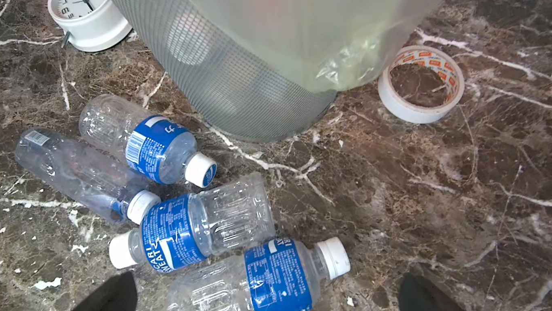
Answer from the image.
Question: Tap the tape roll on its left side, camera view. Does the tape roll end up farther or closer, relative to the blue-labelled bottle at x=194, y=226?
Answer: farther

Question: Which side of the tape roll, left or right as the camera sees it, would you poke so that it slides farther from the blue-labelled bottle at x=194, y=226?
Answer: left

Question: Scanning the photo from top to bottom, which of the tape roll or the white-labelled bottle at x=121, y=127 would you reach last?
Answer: the white-labelled bottle

